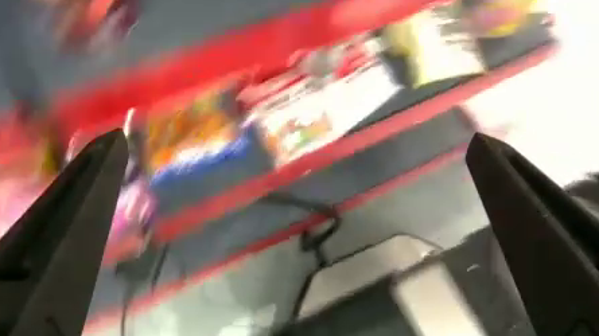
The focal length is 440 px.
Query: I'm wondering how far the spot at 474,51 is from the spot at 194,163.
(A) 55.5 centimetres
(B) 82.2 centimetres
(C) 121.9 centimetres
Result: A
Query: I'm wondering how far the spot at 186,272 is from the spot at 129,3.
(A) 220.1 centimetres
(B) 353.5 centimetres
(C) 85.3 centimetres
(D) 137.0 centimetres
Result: C
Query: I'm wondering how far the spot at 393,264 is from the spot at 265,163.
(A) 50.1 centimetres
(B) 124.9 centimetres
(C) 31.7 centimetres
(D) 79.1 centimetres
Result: A
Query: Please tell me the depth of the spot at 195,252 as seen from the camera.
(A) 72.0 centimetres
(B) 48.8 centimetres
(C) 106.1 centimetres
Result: C
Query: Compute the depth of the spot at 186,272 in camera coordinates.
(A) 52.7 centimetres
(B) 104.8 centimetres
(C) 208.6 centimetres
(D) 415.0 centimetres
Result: B
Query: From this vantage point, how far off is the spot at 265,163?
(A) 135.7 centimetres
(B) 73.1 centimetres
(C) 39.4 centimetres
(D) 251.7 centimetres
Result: B
